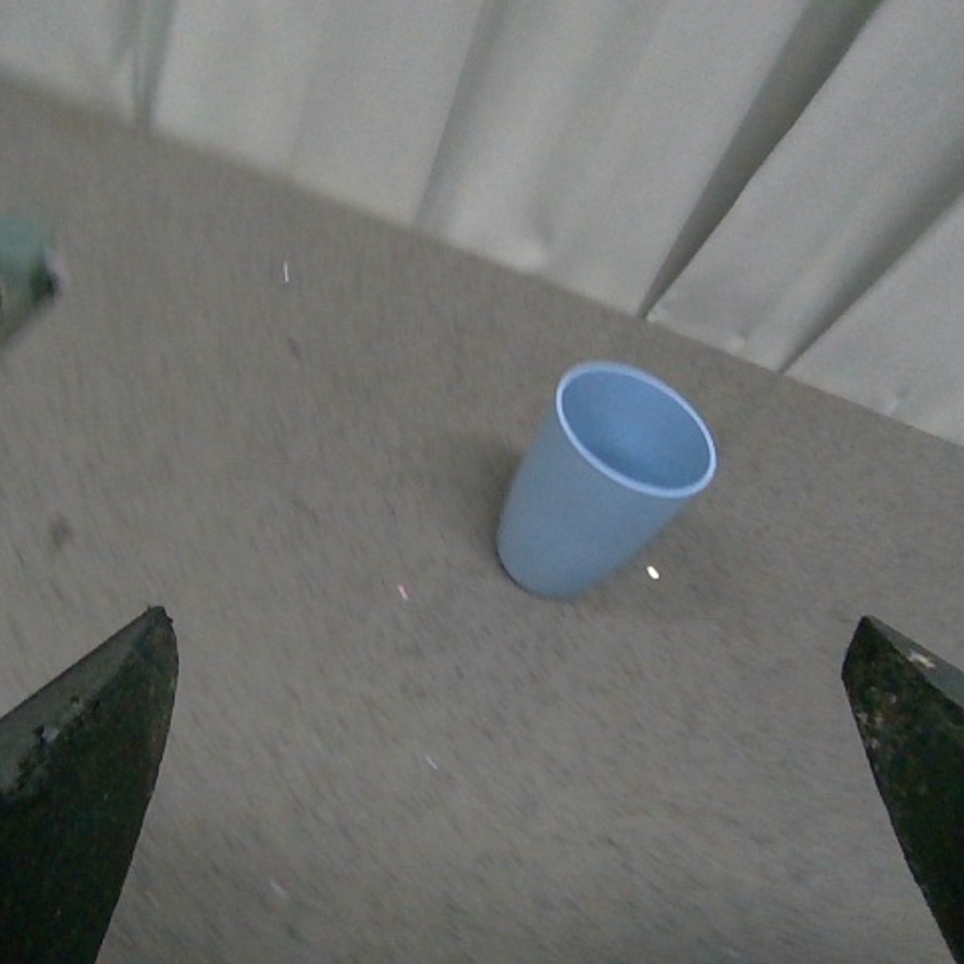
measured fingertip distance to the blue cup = 12.4 inches
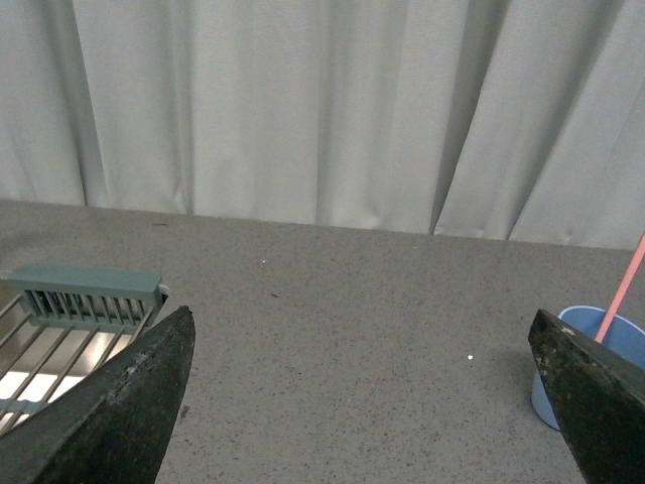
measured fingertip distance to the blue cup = 14.7 inches
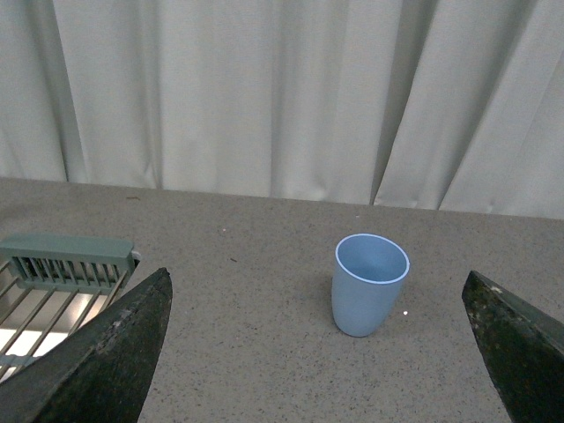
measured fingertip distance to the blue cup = 13.1 inches
